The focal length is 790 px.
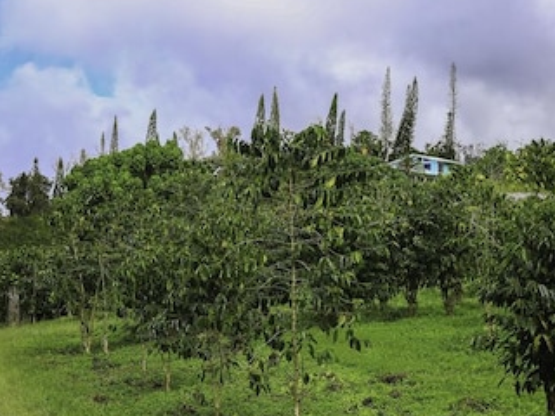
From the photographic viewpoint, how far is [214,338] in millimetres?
10028

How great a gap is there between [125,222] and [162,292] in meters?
7.12

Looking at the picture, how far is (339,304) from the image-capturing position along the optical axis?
26.9ft

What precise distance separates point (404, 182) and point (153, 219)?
368 inches

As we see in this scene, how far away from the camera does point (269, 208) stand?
340 inches

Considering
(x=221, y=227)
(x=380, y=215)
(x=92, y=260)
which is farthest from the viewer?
(x=92, y=260)

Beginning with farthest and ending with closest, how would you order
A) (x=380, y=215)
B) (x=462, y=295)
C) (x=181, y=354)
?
(x=462, y=295) > (x=380, y=215) > (x=181, y=354)

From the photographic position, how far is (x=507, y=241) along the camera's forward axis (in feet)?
26.6

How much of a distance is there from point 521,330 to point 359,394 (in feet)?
13.8

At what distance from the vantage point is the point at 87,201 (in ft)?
60.1

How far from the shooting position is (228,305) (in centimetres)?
921

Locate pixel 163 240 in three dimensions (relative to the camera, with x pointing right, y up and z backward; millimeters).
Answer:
(-1755, -510, -12438)

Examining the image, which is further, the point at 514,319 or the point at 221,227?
the point at 221,227

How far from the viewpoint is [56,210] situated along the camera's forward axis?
738 inches

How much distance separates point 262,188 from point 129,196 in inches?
469

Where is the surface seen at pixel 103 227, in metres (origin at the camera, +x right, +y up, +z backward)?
(-3.87, -0.47, -17.98)

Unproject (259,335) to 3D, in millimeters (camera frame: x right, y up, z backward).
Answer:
(-210, -1487, -9143)

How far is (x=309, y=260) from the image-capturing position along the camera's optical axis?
845 cm

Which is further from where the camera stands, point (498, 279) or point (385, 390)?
point (385, 390)

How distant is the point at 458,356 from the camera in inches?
535

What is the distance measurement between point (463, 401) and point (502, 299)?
281 cm

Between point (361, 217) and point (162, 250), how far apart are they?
3706 millimetres

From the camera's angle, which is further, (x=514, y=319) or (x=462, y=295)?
(x=462, y=295)
